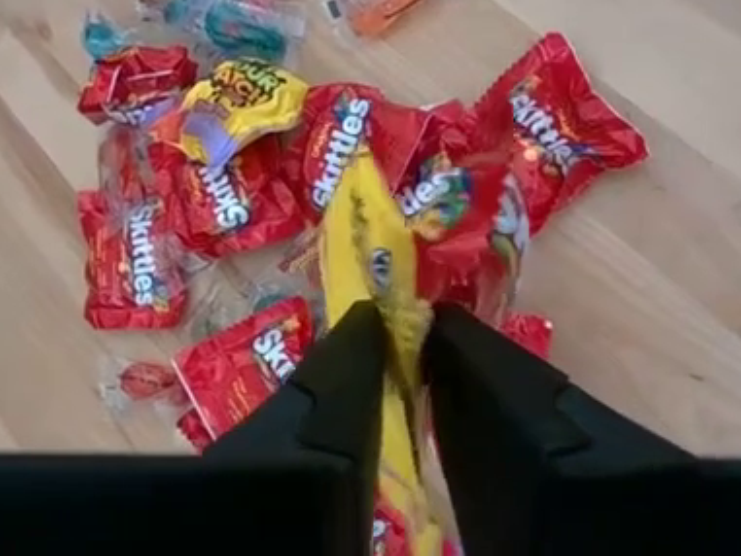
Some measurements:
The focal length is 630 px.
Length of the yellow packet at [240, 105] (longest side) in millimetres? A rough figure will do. 64
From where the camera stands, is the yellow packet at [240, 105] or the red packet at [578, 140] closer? red packet
